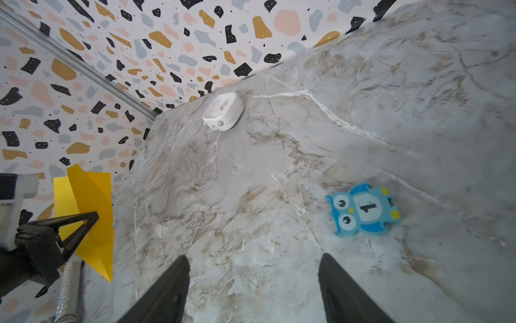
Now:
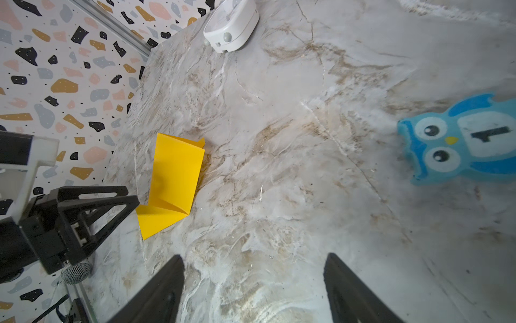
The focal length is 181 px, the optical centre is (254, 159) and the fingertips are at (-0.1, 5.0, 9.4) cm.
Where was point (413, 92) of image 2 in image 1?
[336, 175]
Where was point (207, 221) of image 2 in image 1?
[199, 270]
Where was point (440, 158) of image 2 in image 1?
[346, 221]
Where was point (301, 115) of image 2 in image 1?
[272, 184]
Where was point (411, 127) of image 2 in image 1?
[331, 200]
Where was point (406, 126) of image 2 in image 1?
[329, 199]
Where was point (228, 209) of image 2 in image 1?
[218, 259]
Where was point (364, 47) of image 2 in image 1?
[309, 141]
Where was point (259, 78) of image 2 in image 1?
[243, 153]
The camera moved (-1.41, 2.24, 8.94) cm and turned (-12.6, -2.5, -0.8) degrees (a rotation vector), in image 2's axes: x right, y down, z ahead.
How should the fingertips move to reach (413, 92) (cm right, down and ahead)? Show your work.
Same point in image 1: (336, 175)
Lens distortion: small
With the camera's turn undone = (336, 175) rotated by (12.6, 2.5, 0.8) degrees = (346, 136)
Parallax in x = 346 - 413 = -67 px
Pixels from centre = 346 - 254 = 92 px
Depth = (focal length * move right - pixels from centre * move ahead) / parallax = (181 * (-1.41) - 92 * 8.94) / (-67) = (-255.21 - 822.48) / (-67) = -1077.69 / (-67) = 16.1 cm
Right of the camera ~ 14.1 cm
Down from the camera ~ -5.6 cm
From the fingertips = (right, down, depth) - fingertips = (14.1, -5.6, 16.1) - (-0.1, 5.0, 9.4) = (14.2, -10.6, 6.7) cm
Between the fingers? no
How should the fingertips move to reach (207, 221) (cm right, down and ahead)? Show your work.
Same point in image 1: (199, 270)
Lens distortion: small
With the camera's turn undone = (199, 270) rotated by (12.6, 2.5, 0.8) degrees = (211, 220)
Parallax in x = 211 - 207 = 4 px, too small to triangulate
Depth ~ 26.4 cm
Right of the camera ~ -6.9 cm
Down from the camera ~ 8.3 cm
From the fingertips = (right, down, depth) - fingertips = (-6.9, 8.3, 26.4) - (-0.1, 5.0, 9.4) = (-6.8, 3.3, 17.0) cm
Between the fingers? no
